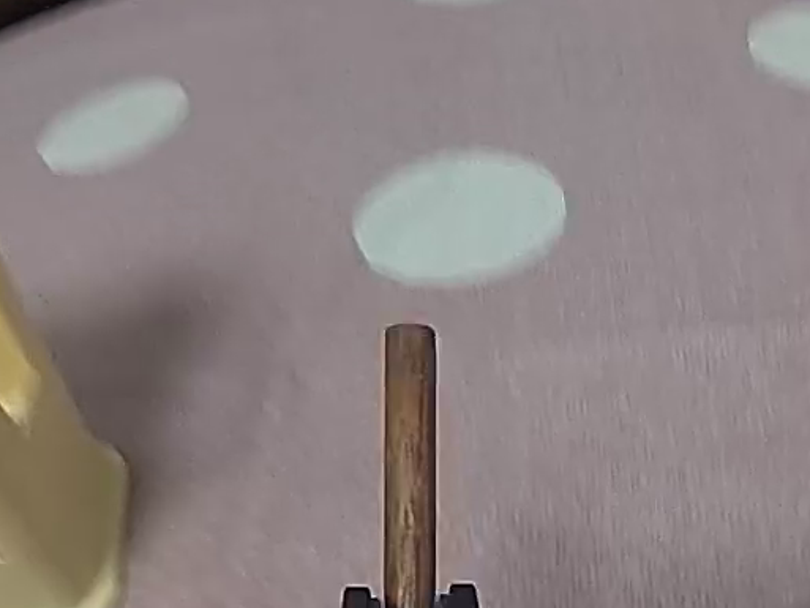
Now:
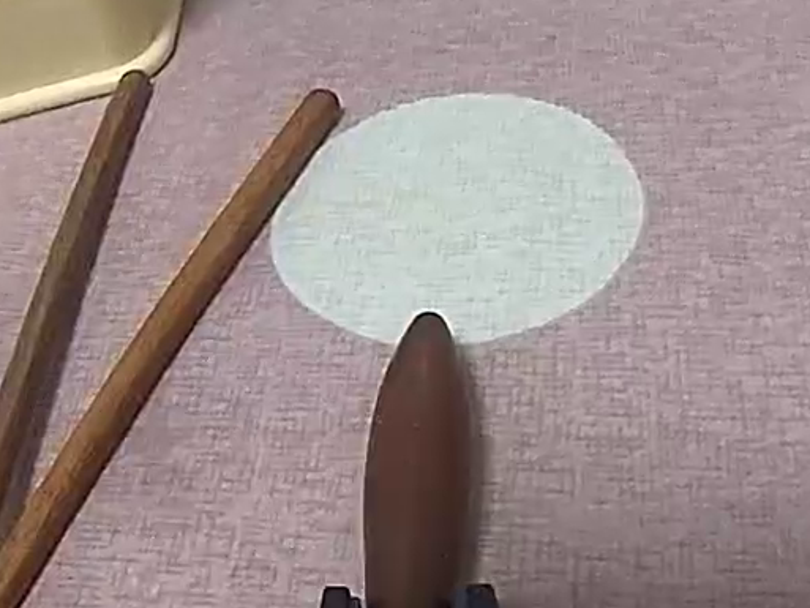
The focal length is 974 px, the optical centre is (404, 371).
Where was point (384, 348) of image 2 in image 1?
out of view
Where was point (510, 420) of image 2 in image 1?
out of view
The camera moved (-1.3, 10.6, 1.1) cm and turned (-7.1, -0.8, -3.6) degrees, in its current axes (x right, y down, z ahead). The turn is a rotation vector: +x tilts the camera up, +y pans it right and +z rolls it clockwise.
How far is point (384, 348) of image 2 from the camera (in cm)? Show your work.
In image 1: out of view, so can't triangulate
Estimated depth ~ 16.6 cm
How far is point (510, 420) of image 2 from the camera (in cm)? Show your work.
In image 1: out of view, so can't triangulate
Estimated depth ~ 15.3 cm
